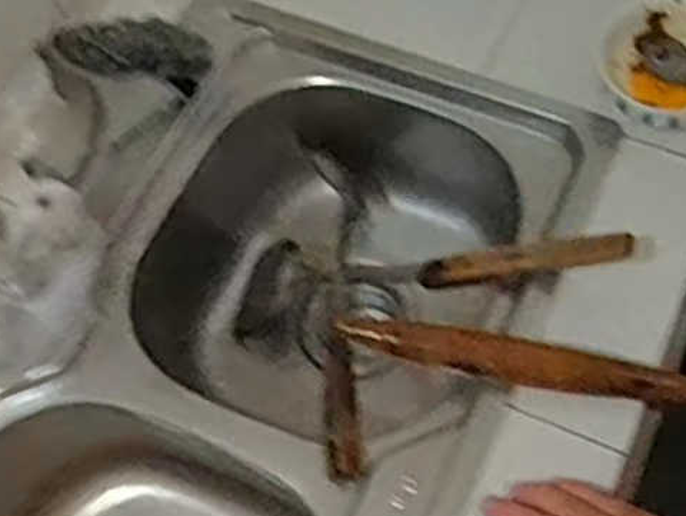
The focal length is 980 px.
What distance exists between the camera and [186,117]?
83.7 cm

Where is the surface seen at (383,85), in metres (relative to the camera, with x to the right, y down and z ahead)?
(0.035, -0.143, 0.811)

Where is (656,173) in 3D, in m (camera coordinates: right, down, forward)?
(0.249, -0.067, 0.752)

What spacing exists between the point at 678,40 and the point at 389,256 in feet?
1.098

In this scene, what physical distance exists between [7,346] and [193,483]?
0.677 feet

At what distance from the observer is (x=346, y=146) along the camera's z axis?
0.900 meters

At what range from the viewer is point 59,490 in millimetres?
855

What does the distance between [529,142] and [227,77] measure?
0.259 meters

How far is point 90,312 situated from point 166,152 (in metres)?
0.147

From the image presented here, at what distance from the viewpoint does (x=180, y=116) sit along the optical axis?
32.87 inches

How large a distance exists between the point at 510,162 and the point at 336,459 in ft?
0.908

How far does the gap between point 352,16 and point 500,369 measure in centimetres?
43.7

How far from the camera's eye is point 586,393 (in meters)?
0.660

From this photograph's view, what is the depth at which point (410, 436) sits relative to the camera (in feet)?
2.232

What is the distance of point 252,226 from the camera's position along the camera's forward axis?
936 mm

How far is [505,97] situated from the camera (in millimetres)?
778

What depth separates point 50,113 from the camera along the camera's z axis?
0.846m

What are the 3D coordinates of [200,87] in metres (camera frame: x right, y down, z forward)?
(-0.116, -0.142, 0.838)

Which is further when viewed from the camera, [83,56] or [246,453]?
[83,56]
